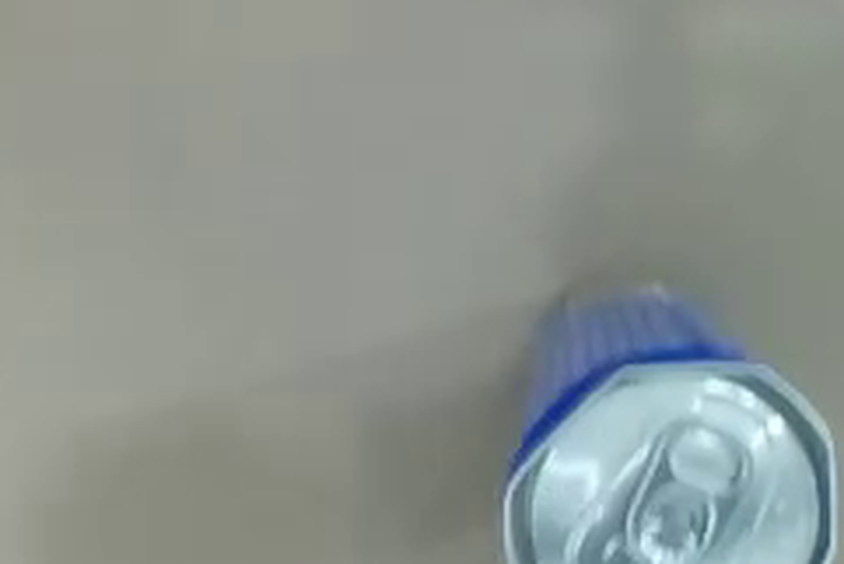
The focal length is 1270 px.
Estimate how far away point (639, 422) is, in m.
0.18
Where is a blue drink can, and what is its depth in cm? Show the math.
Location: (670, 502)
Edge pixels: (509, 479), (835, 479)
Size in the image = 835 − 509 = 326 px
Actual size ≈ 4.8 cm
Distance from the camera = focal length × actual size / size in the image = 1270 × 4.8 / 326 = 18.7 cm
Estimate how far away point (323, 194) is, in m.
0.30
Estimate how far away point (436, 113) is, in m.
0.30
